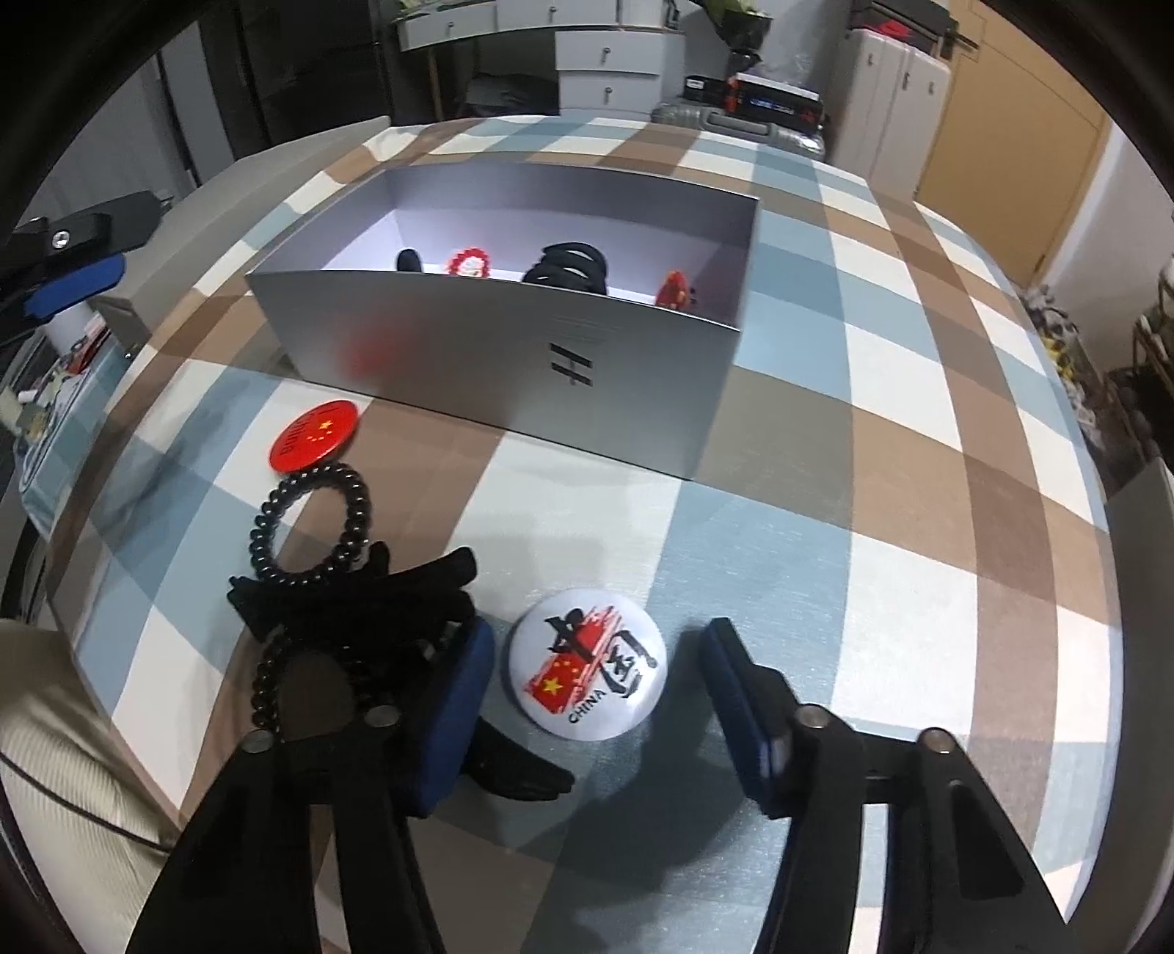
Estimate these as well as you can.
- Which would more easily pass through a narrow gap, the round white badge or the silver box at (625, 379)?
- The round white badge.
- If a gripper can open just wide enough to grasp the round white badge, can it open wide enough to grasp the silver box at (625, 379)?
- No.
